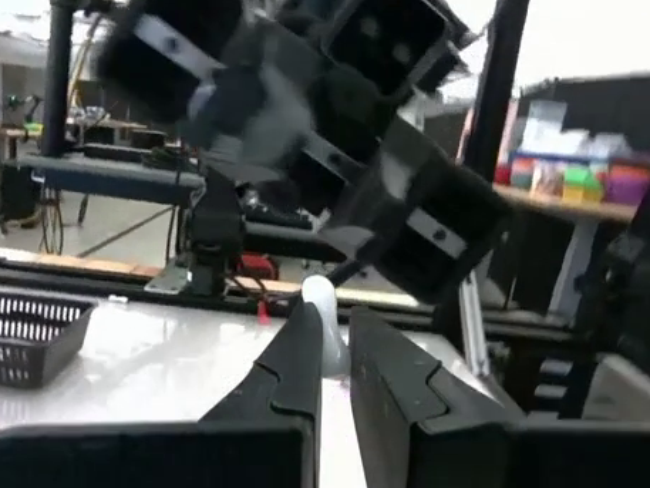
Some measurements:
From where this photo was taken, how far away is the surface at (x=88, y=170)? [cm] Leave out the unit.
95.2
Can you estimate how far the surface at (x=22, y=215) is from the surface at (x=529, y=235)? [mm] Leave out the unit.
4061
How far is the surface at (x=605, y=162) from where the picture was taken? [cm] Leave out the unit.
222.5
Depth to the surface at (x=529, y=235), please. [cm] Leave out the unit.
324.9
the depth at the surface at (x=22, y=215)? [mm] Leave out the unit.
3792
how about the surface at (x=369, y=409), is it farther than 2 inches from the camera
Yep.
